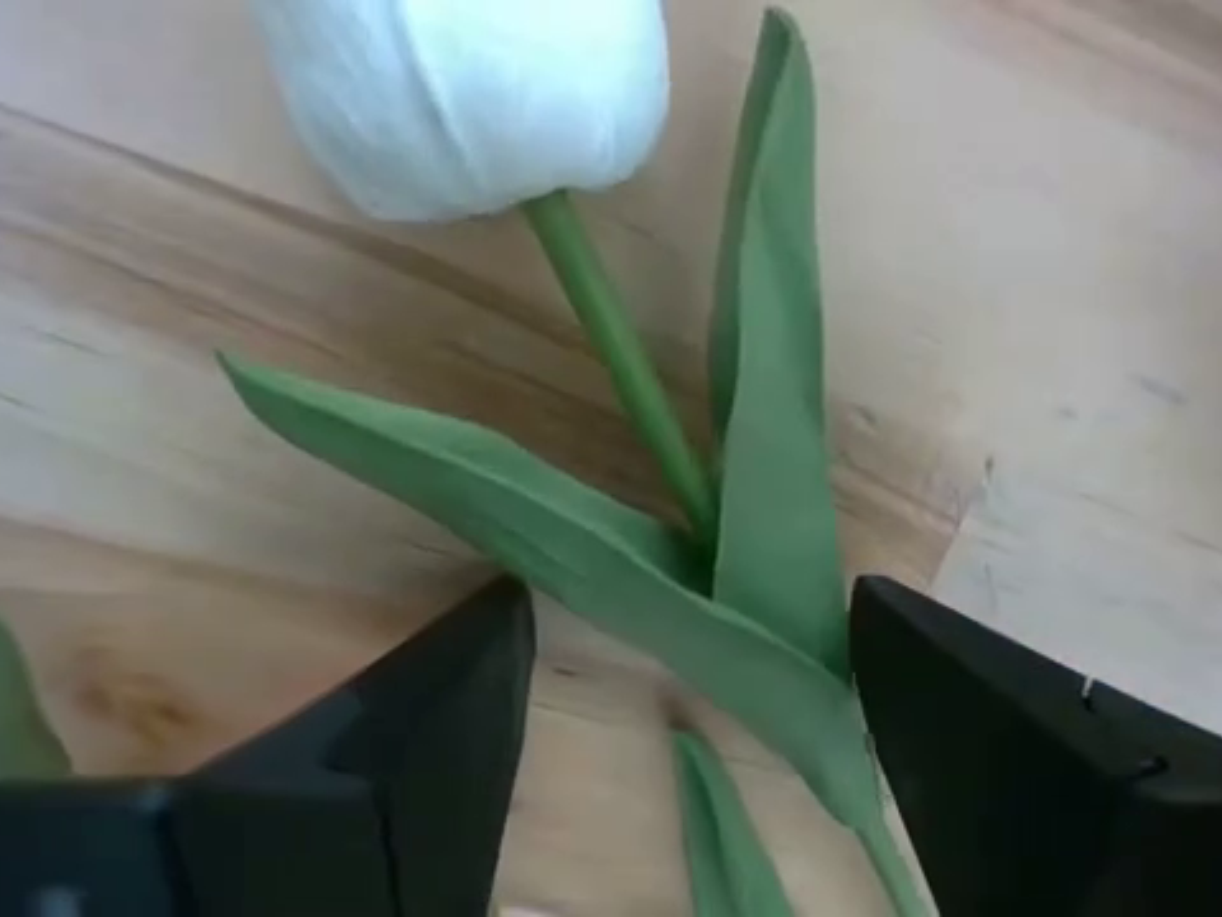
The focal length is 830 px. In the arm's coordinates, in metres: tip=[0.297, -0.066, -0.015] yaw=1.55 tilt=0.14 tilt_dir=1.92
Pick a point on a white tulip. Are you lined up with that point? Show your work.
White tulip: pixel (464, 95)
Where the gripper would land: (694, 610)
Offset right in the picture ≈ -0.025 m
Offset up in the picture ≈ 0.060 m
Picture right, in the arm's axes = (cos(yaw), sin(yaw)) = (cos(1.55), sin(1.55)) = (0.021, 1.000)
Picture up, in the arm's axes = (-sin(yaw), cos(yaw)) = (-1.000, 0.021)
Move = offset right * picture right + offset up * picture up = -0.025 * (0.021, 1.000) + 0.060 * (-1.000, 0.021) = (-0.061, -0.024) m
New position = tip + move = (0.297, -0.066) + (-0.061, -0.024) = (0.236, -0.090) m
Length of the move = sqrt((-0.061)^2 + (-0.024)^2) = 0.066 m
Lined up (within 0.02 m)? 0.066 >= 0.02, so no
